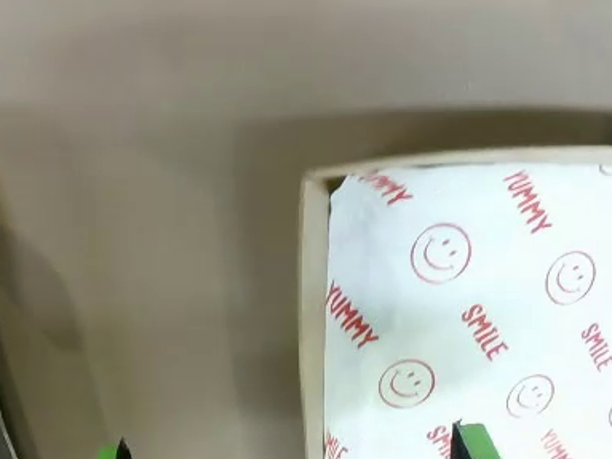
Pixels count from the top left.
**Judge whether the empty box at (523, 351) lies more than 7 centimeters away from the camera.**
yep

**I'm wondering how far pixel (114, 210) is from pixel (518, 402). Answer in cm.**
14.2

**Depth to pixel (556, 247), please. Answer in cm.**
16.3

**Camera distance of pixel (210, 130) (cm)?**
14.9

